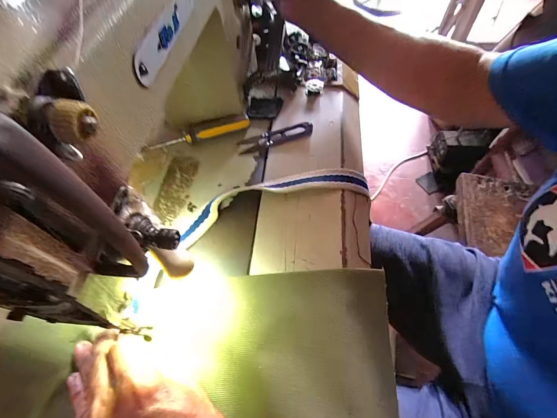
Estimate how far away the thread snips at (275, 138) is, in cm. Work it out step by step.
Endpoints: (241, 150), (312, 128)
Actual size ≈ 9.8 cm
Size in the image = √((312 − 241)² + (150 − 128)²) = 74 px
Focal length ≈ 290 px
Depth = focal length × actual size ÷ size in the image = 290 × 9.8 ÷ 74 = 38.4 cm
